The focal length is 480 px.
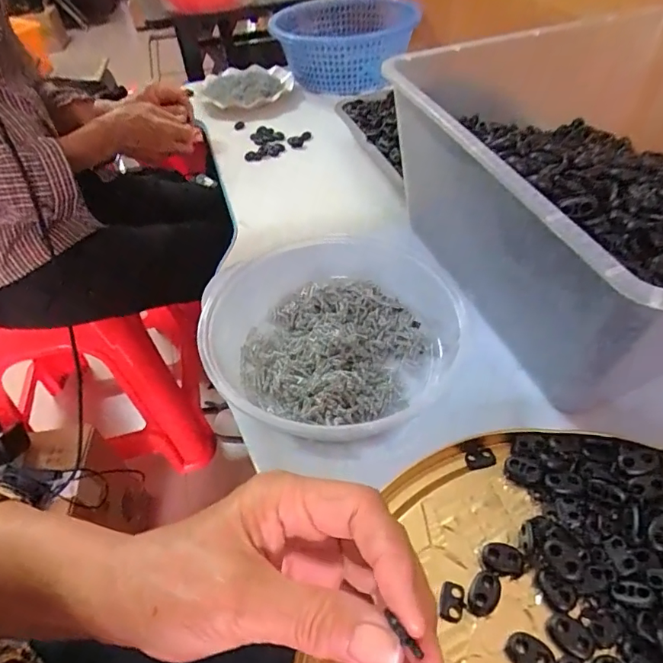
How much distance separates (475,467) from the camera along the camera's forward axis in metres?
0.311

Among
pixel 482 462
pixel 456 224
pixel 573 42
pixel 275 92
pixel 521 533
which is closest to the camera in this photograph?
pixel 521 533

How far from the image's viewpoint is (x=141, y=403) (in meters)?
0.966

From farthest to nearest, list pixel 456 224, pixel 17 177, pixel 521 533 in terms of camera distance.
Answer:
pixel 17 177 > pixel 456 224 > pixel 521 533

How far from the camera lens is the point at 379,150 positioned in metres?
0.651

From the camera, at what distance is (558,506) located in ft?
0.932

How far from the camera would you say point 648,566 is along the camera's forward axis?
0.251 metres

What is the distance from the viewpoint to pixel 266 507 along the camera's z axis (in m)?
0.194

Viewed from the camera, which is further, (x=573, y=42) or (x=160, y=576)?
(x=573, y=42)

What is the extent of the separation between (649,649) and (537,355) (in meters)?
0.169

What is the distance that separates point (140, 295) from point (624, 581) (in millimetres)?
747

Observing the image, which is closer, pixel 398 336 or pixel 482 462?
pixel 482 462

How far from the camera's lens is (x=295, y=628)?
0.570ft

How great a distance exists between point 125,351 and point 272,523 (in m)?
0.799

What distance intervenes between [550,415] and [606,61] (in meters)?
0.382

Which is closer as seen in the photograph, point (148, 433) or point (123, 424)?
point (148, 433)

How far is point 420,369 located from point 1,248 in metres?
0.616

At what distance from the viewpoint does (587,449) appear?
0.980ft

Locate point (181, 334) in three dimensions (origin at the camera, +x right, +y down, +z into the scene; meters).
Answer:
(-0.377, 0.009, 1.215)

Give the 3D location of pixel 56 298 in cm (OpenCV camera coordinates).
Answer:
(-43.4, -5.2, 76.1)

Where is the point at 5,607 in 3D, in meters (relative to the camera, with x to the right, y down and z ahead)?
(-0.156, 0.132, 0.231)

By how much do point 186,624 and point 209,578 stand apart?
1.8cm

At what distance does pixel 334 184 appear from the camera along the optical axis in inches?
29.12
